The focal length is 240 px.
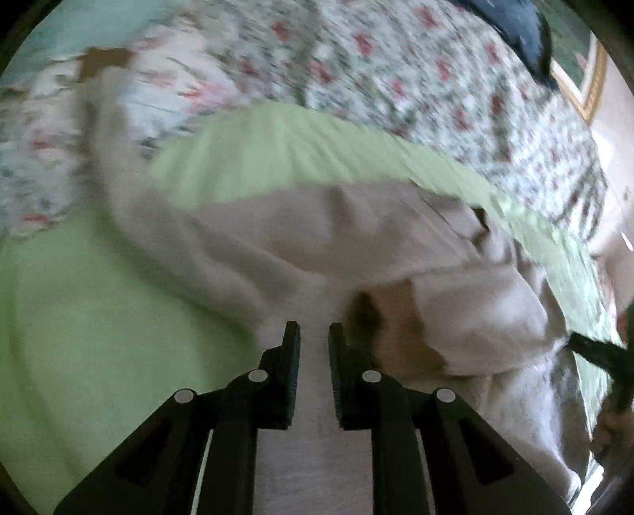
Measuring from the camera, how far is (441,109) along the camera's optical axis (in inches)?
14.59

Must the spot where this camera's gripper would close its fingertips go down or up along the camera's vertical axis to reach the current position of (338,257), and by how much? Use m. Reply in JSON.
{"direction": "up", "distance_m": 0.041}

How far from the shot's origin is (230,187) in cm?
25.6

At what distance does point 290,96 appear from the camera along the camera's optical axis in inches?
15.89

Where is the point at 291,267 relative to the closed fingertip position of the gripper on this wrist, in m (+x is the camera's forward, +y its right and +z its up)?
(0.054, -0.015, 0.033)

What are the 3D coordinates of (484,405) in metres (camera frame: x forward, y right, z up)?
(0.165, 0.170, -0.138)

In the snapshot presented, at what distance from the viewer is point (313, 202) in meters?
0.27

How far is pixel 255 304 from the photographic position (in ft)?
0.53

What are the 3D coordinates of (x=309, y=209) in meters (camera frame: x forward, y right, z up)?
(0.258, -0.002, 0.059)

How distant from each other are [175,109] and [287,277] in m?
0.30

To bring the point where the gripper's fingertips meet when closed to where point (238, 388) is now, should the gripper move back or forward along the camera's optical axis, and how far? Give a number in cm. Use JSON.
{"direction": "back", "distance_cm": 6.0}

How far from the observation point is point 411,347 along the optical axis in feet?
0.55

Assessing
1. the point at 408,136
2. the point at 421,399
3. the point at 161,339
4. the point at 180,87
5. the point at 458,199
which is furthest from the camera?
the point at 408,136

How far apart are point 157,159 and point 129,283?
199mm

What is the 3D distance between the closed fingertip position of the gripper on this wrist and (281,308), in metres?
0.04

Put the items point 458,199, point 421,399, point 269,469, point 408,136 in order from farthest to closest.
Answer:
1. point 408,136
2. point 458,199
3. point 269,469
4. point 421,399

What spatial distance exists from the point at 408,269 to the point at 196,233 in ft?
0.64

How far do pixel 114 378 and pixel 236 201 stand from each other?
20.4cm

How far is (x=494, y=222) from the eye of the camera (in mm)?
354

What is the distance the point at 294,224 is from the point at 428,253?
0.15 m

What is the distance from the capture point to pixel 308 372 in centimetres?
15.2

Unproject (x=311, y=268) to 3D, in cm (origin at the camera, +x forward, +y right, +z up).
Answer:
(21.0, 0.0, -0.3)

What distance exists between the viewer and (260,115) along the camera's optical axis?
13.84 inches

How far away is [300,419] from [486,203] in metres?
0.49

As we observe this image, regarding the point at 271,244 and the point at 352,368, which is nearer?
the point at 352,368

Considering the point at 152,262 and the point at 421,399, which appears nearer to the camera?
the point at 421,399
